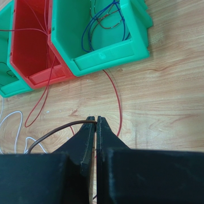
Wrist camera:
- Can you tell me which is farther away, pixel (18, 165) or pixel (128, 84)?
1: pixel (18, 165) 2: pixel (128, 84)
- 2
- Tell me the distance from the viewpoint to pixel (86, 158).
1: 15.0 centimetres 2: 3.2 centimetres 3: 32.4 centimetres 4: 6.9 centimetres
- 4
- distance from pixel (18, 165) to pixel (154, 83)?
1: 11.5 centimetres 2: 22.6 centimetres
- 2
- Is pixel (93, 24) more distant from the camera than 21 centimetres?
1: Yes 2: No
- 1
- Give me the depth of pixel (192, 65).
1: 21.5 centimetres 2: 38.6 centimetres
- 1
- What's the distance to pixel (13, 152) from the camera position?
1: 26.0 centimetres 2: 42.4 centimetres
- 2
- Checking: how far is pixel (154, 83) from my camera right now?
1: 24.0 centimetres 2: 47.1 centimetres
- 1
